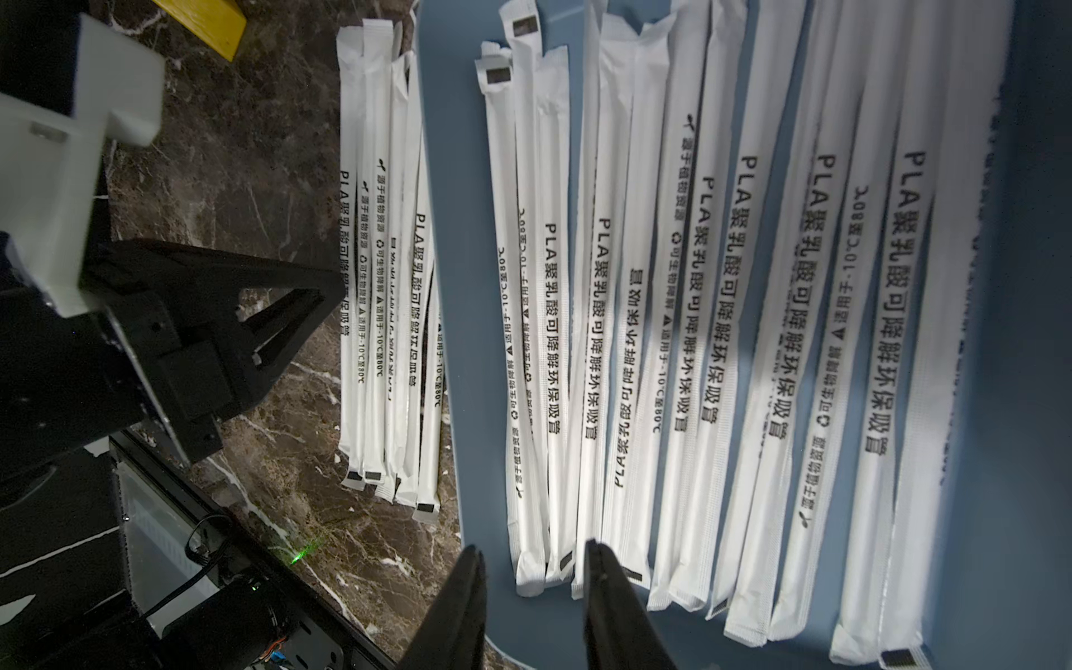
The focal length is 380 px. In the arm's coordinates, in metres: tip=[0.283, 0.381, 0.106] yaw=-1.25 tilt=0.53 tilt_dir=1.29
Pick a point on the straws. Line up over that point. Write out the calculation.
Straws: at (718, 325)
Spot straight below the gripper: (613, 436)
Gap right in the picture ≈ 0.038 m
Gap up in the picture ≈ 0.048 m
Picture right, in the arm's axes = (cos(yaw), sin(yaw)) = (cos(-1.25), sin(-1.25)) = (0.315, -0.949)
Picture up, in the arm's axes = (-sin(yaw), cos(yaw)) = (0.949, 0.315)
Move = gap right * picture right + gap up * picture up = 0.038 * (0.315, -0.949) + 0.048 * (0.949, 0.315) = (0.058, -0.021) m
New position = tip + move = (0.283, 0.381) + (0.058, -0.021) = (0.341, 0.360) m
Length of the move = sqrt(0.058^2 + (-0.021)^2) = 0.062 m
Already lined up (within 0.02 m)? 0.062 >= 0.02, so no
